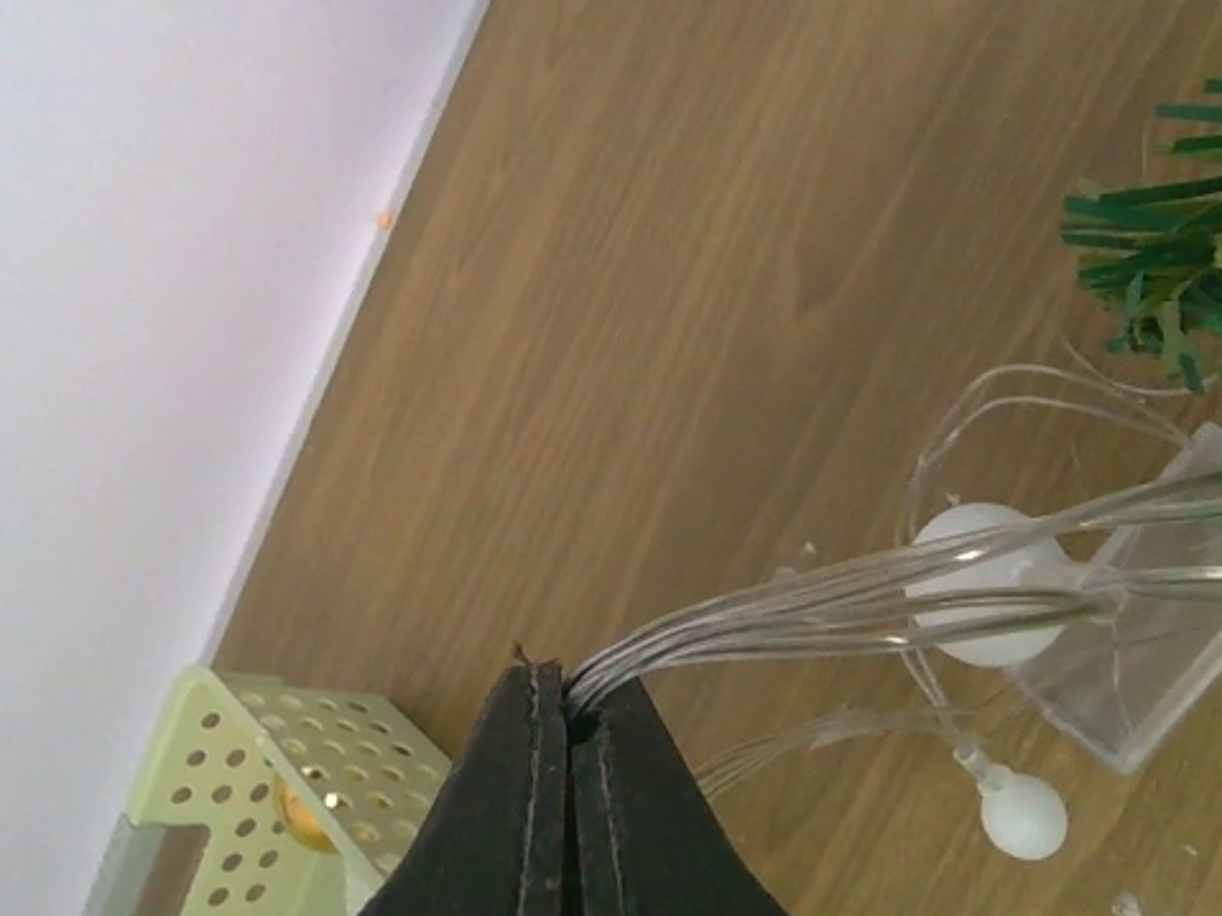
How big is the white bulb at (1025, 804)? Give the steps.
Physical span ~ 2.0 cm
Edges: (1003, 851), (1039, 778)
Apparent span = sqrt((1039 - 1003)**2 + (851 - 778)**2) = 81 px
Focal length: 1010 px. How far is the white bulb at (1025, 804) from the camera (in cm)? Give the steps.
Distance = focal length * physical span / apparent span = 1010 * 2.0 / 81 = 24.9 cm
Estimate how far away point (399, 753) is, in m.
0.35
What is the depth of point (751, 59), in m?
0.35
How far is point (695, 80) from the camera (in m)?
0.37
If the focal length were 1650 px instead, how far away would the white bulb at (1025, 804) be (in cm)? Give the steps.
Distance = focal length * physical span / apparent span = 1650 * 2.0 / 81 = 40.7 cm
